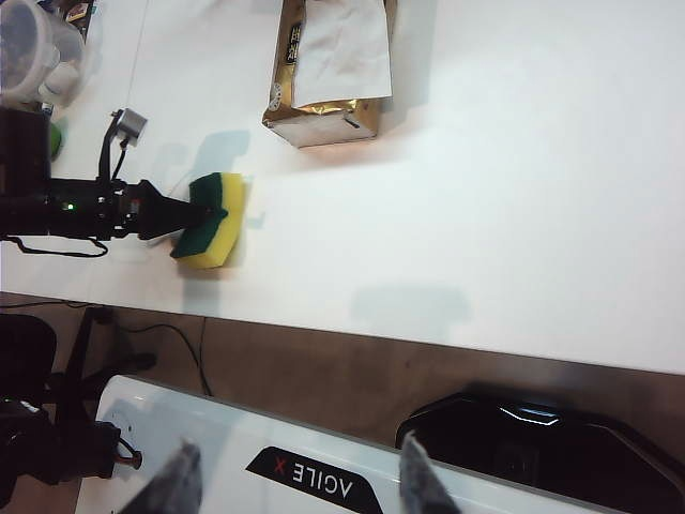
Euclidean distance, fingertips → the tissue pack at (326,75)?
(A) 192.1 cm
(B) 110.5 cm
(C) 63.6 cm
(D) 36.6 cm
(D)
